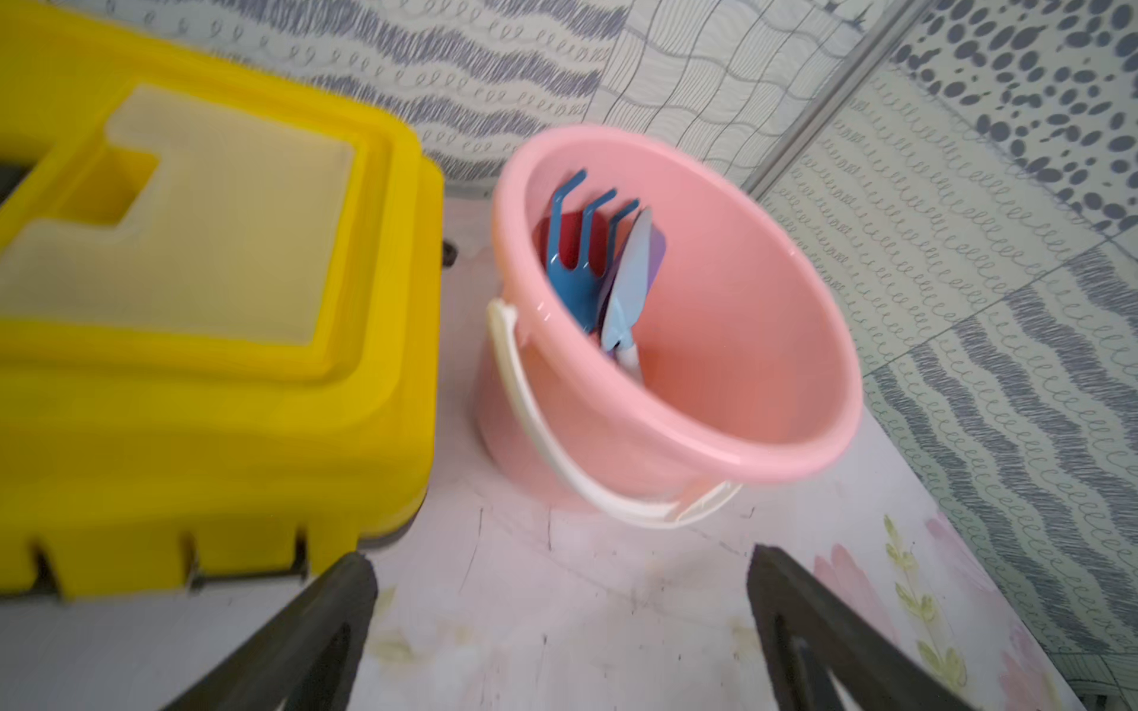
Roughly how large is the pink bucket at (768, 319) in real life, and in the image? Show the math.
True span ~ 22.3 cm
Opposite edges: (656, 527), (691, 159)
Apparent span = sqrt((691 - 656)**2 + (527 - 159)**2) = 370 px
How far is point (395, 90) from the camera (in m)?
0.362
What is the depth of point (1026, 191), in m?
0.450
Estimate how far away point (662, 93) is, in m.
0.483
